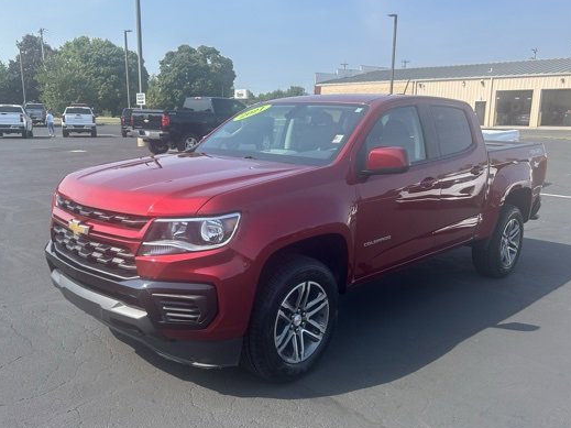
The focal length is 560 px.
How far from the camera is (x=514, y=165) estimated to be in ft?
20.4

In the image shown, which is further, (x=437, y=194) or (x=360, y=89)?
(x=360, y=89)

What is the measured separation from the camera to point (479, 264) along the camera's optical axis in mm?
6127

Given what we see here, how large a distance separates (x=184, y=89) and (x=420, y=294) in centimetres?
7738

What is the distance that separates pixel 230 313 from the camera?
3.28 m

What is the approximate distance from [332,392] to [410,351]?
911 mm

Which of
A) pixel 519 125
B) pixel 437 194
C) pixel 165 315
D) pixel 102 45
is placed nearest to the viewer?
pixel 165 315

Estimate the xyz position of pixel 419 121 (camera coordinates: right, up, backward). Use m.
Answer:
(1.19, 0.82, -5.06)

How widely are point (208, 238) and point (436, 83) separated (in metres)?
52.5

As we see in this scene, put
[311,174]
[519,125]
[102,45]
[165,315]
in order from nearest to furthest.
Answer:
1. [165,315]
2. [311,174]
3. [519,125]
4. [102,45]

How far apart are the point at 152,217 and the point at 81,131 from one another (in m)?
31.1

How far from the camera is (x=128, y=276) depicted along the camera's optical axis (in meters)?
3.35

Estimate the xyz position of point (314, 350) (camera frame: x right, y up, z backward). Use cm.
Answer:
(20, -95, -390)

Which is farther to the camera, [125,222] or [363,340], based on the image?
[363,340]

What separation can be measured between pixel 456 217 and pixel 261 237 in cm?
259

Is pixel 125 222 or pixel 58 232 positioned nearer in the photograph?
pixel 125 222

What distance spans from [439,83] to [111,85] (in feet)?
127

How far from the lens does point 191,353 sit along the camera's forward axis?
3.34 metres

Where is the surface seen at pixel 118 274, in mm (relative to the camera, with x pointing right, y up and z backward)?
(-1017, -368, -3403)

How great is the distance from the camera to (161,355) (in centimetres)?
371

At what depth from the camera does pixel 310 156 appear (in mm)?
4264

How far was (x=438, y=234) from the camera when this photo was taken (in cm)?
510

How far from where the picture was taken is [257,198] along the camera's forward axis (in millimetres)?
3446
